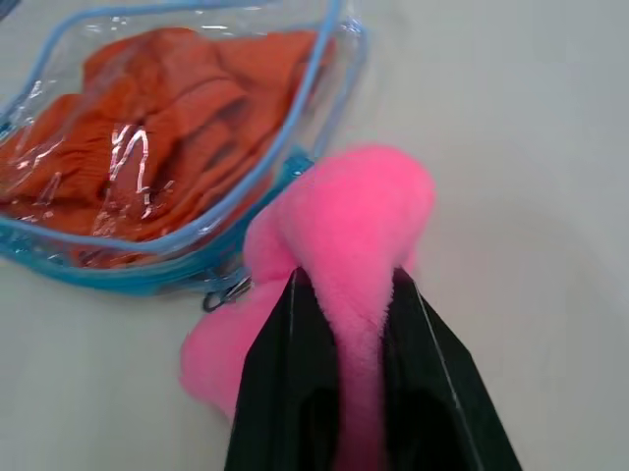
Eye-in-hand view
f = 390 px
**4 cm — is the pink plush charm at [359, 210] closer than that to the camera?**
no

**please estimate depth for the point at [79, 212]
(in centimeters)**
18.3

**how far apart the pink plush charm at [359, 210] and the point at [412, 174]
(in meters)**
0.020

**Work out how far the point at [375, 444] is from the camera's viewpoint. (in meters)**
0.062

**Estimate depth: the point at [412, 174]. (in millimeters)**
88

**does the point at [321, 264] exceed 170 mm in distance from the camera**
no

